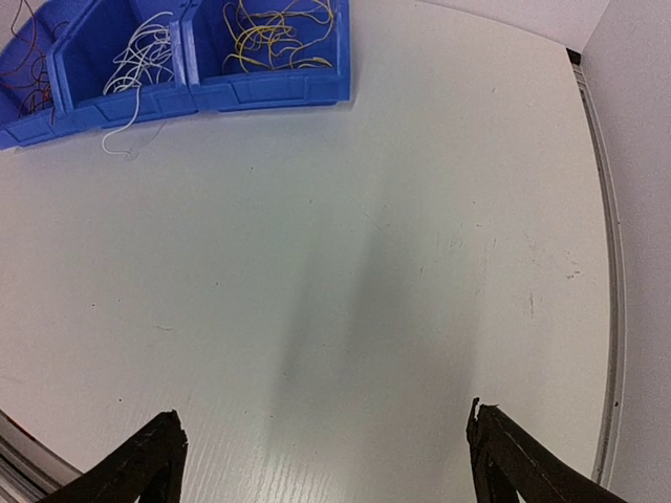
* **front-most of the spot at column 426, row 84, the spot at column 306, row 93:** spot at column 306, row 93
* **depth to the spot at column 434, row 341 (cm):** 26.1
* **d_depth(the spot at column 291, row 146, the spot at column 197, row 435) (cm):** 10.2
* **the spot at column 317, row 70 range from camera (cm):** 30.3
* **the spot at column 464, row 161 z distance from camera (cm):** 32.9
